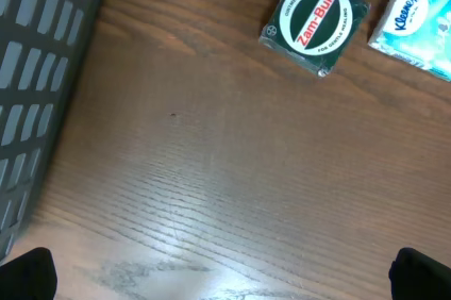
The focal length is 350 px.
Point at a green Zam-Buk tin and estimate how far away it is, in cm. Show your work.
Pixel: (319, 13)
Opposite edges: (280, 2), (346, 42)
Size in pixels = √((346 − 280)² + (42 − 2)²) = 77 px
Real size ≈ 6.0 cm
Depth = focal length × real size / size in pixels = 350 × 6.0 / 77 = 27.3 cm
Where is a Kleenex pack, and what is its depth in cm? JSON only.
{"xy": [433, 29], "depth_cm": 25.8}
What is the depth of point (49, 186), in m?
0.317
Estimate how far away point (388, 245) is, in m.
0.305
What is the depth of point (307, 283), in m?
0.312
